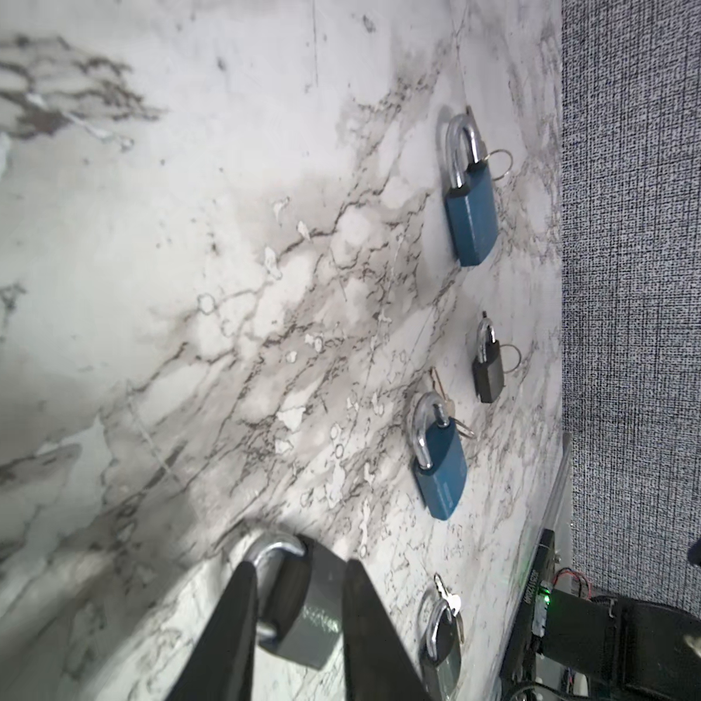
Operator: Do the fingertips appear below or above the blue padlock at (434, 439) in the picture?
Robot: below
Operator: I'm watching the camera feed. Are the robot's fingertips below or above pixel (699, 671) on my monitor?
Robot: above
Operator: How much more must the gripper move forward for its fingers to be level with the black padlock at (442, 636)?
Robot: 2.7 inches
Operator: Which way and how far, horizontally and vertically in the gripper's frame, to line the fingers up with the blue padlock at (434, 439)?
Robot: right: 2.9 inches, down: 1.5 inches
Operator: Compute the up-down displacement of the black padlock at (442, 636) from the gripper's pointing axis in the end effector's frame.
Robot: down: 5.5 inches
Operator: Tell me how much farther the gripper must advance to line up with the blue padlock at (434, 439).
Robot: 4.0 inches
